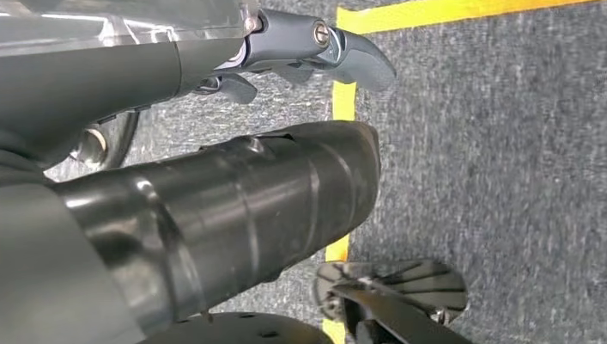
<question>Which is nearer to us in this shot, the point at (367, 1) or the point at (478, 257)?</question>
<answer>The point at (478, 257).</answer>
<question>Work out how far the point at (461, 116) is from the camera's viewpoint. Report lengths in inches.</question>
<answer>22.8 in.</answer>
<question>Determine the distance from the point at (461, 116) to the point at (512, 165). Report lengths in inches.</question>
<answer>4.1 in.</answer>
